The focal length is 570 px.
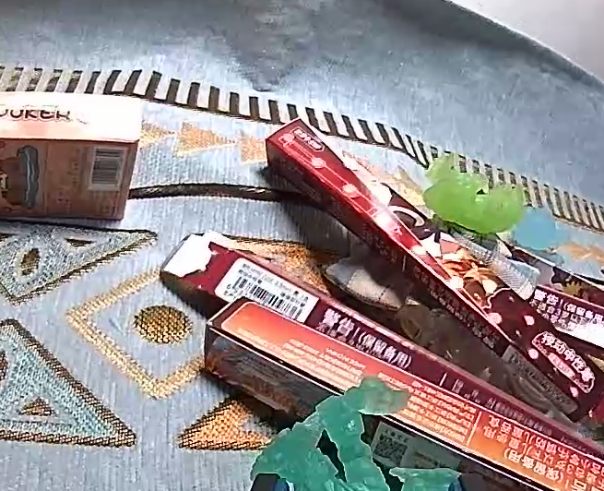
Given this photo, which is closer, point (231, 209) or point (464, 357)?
point (464, 357)

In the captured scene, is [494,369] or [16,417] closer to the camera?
[16,417]

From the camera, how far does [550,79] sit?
0.359 meters

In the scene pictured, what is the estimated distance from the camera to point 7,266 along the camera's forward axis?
17.6cm

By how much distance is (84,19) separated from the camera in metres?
0.260

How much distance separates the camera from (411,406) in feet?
0.471

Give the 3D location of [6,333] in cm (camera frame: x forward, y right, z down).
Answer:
(15.6, -9.1, 2.3)

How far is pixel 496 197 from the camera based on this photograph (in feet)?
0.728

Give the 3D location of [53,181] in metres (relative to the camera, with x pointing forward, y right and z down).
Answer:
(0.185, -0.087, -0.025)

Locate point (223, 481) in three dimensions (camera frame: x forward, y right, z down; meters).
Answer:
(0.143, -0.022, 0.062)

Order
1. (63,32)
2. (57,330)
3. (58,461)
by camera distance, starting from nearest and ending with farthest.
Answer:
(58,461)
(57,330)
(63,32)

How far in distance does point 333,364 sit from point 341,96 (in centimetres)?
19.9

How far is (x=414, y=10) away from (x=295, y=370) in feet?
0.748

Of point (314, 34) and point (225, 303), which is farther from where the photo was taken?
point (314, 34)

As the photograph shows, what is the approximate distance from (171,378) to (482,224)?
0.136 meters

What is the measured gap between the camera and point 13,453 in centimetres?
12.8

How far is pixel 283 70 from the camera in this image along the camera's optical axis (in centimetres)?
30.0

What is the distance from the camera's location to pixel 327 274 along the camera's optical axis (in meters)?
0.217

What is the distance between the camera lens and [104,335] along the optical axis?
16.8 centimetres

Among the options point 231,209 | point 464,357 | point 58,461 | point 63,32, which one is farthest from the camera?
point 63,32

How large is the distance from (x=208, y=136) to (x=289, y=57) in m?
0.082

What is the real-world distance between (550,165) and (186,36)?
10.17 inches

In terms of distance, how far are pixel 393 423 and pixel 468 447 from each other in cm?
2.1
